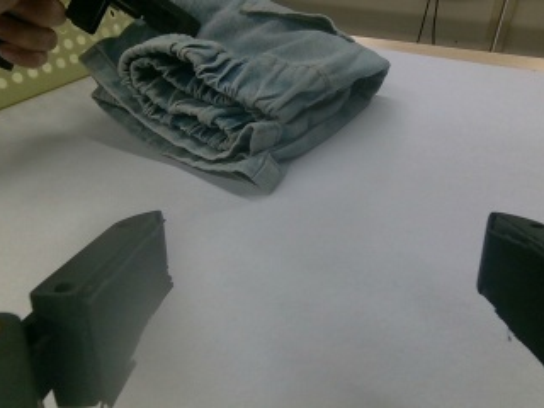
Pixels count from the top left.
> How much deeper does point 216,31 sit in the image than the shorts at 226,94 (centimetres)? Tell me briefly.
Something like 4.3 centimetres.
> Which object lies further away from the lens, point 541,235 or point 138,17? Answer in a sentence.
The more distant is point 138,17.
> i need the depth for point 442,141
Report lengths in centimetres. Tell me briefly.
Approximately 25.1 centimetres.
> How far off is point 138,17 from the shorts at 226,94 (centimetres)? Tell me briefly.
Around 10.2 centimetres, point to point.
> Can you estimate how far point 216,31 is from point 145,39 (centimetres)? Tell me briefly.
Best guess: 5.4 centimetres.
